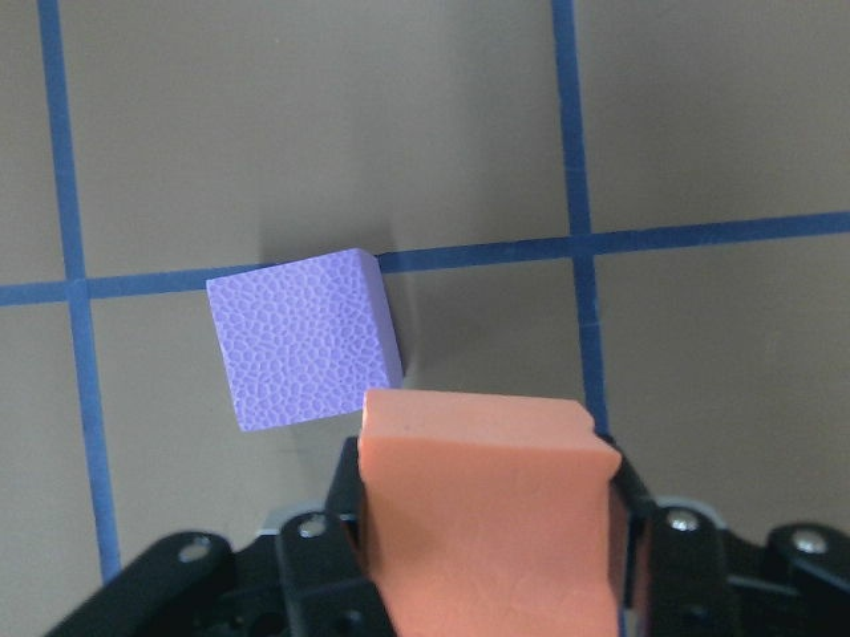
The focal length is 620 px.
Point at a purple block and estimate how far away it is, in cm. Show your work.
Location: (306, 335)
Endpoints: (289, 263), (323, 419)
Size in the image = √((323 − 289)² + (419 − 263)²) = 160 px
Real size ≈ 6.0 cm
Depth = focal length × real size ÷ size in the image = 620 × 6.0 ÷ 160 = 23.2 cm
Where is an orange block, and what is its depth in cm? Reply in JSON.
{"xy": [485, 504], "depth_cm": 13.0}
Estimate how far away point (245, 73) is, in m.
0.288
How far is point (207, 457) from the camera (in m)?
0.297
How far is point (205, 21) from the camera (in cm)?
28.8
